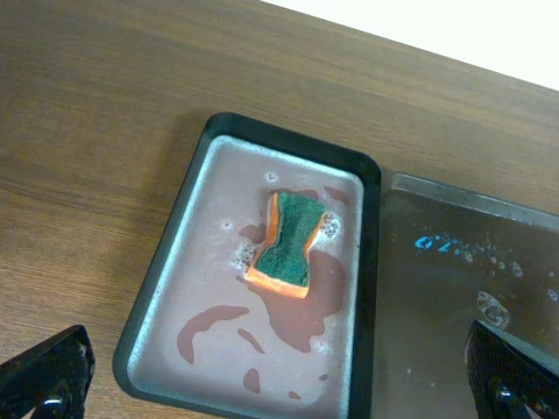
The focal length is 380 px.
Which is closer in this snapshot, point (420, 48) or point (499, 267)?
point (499, 267)

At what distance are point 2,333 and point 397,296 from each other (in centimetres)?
33.3

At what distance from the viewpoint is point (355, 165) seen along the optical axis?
1.365 ft

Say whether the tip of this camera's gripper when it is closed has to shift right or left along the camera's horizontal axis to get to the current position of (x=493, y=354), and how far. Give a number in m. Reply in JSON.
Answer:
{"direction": "right", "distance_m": 0.048}

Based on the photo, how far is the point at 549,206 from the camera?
1.619 ft

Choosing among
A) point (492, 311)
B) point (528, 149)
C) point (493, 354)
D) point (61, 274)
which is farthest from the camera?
point (528, 149)

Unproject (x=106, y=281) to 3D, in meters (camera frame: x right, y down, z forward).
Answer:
(-0.143, 0.059, 0.314)

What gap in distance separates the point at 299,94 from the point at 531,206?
334 mm

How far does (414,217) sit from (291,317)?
0.632ft

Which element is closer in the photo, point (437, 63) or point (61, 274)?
point (61, 274)

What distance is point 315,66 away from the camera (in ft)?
1.73

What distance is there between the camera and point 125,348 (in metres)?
0.28

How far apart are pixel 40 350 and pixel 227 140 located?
34.8cm

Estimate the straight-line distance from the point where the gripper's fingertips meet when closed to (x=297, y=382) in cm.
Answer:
23.3

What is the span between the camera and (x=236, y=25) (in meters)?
0.53

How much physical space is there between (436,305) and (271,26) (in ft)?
1.44

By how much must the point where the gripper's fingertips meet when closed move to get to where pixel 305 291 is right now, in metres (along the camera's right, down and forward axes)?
(0.023, 0.038, 0.237)

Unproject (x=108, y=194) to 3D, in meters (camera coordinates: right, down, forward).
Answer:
(-0.159, -0.014, 0.354)

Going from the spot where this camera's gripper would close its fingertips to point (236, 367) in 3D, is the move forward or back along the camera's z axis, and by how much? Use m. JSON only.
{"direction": "forward", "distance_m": 0.202}

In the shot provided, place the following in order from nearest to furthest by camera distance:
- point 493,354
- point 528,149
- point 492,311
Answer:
1. point 493,354
2. point 492,311
3. point 528,149

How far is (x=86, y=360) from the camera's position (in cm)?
9.3

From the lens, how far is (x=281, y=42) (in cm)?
53.5

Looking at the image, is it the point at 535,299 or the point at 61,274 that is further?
the point at 535,299

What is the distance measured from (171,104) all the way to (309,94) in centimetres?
17.5

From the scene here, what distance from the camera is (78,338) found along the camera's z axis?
90 millimetres

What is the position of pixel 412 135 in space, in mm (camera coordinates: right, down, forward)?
(178, -98, 501)

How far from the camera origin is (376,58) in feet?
1.88
